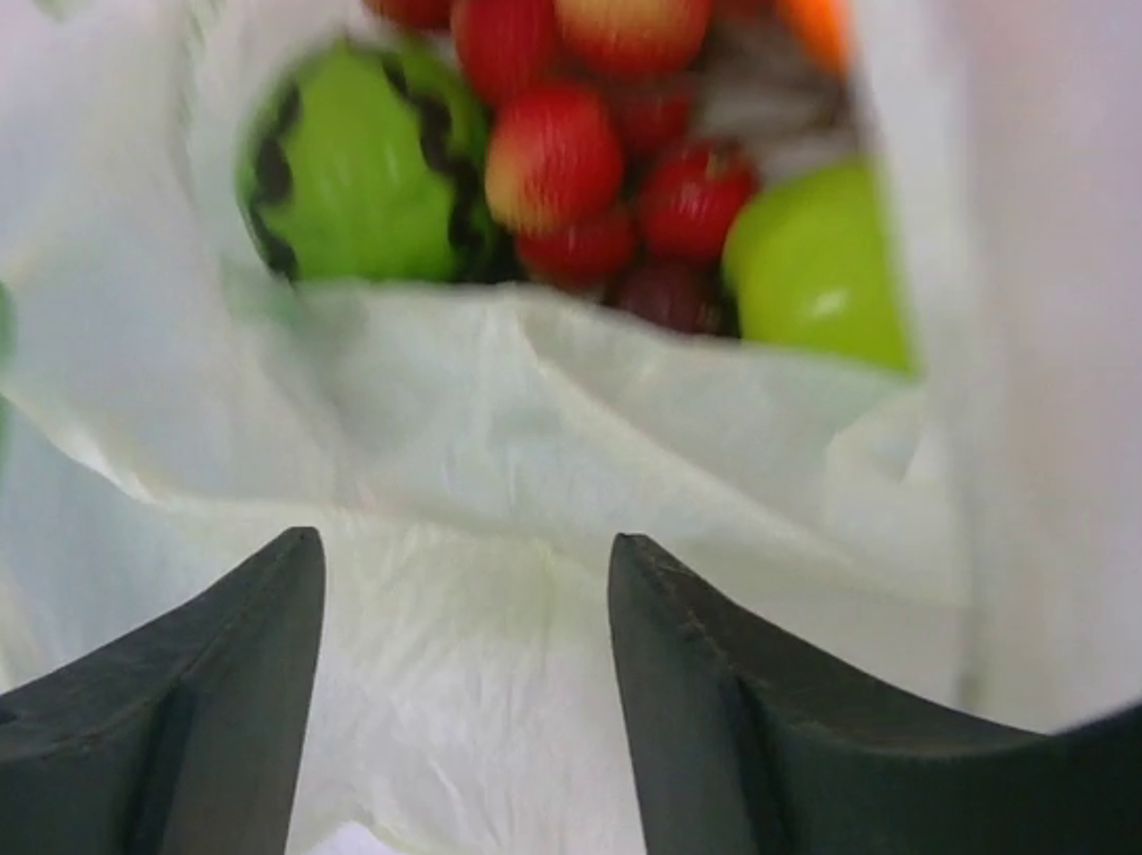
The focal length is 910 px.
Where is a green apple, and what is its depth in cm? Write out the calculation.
Pixel: (825, 260)
Edges: (731, 292), (891, 261)
Apparent span = sqrt((891 - 731)^2 + (292 - 261)^2) = 163 px
Actual span ≈ 3.9 cm
Depth = focal length * actual span / apparent span = 910 * 3.9 / 163 = 21.8 cm
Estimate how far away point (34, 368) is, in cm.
18.5
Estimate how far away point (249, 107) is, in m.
0.249
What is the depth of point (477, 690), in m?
0.209
